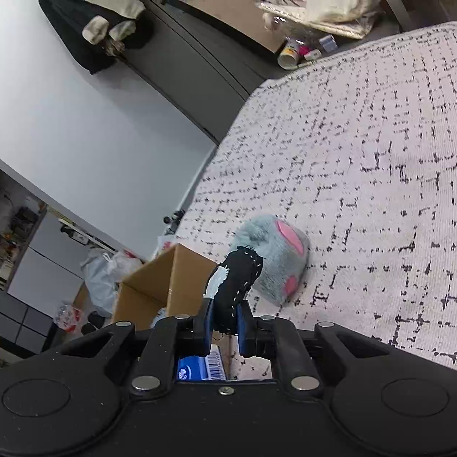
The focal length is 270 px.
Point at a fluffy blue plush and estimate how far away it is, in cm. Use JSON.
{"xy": [282, 246], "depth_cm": 25.7}
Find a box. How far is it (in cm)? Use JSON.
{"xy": [173, 281], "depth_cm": 28.5}
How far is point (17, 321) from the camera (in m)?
2.12
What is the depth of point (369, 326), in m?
0.19
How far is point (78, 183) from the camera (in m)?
1.19
